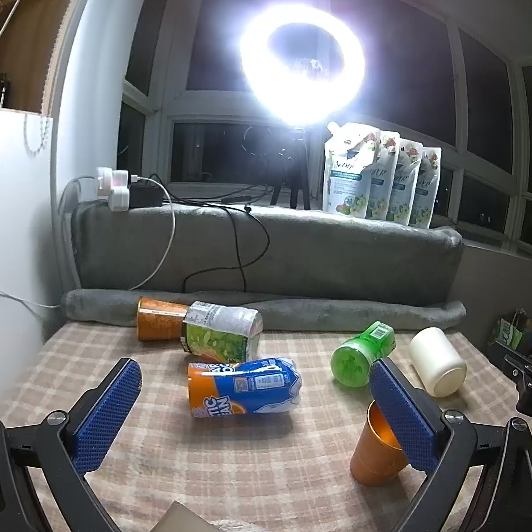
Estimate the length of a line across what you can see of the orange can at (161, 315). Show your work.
True span ≈ 6.2 cm
Edges: (156, 341), (164, 301)
Span in pixels = √((164 - 156)² + (341 - 301)²) = 41 px
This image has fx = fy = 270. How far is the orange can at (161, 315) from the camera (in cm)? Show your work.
Depth = focal length · true span / span in pixels = 270 · 6.2 / 41 = 40.8 cm
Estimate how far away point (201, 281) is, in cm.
48.4
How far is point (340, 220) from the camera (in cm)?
46.7
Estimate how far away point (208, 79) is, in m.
0.945
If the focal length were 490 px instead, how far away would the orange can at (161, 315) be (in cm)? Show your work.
Depth = focal length · true span / span in pixels = 490 · 6.2 / 41 = 74.1 cm
